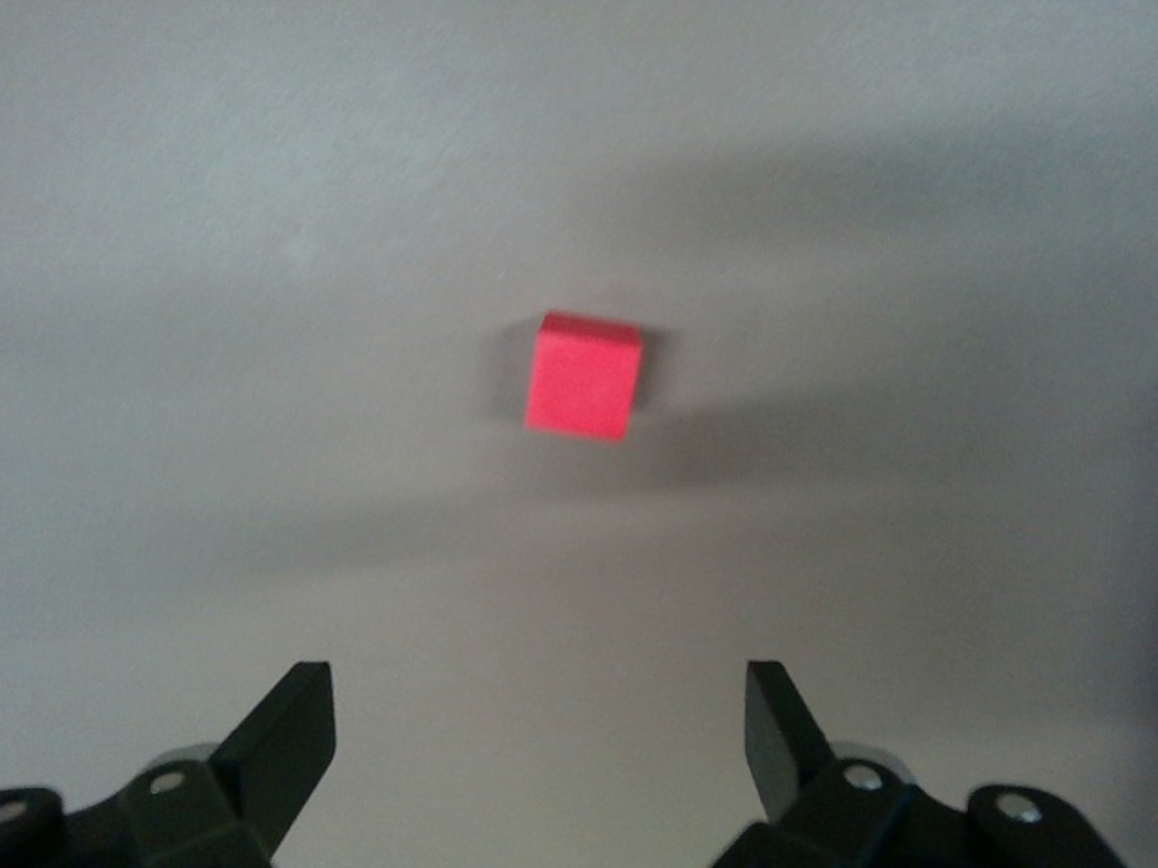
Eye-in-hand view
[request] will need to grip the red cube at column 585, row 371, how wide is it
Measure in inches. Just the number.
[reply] 1.4
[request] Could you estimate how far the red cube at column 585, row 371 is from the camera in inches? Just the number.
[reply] 9.5
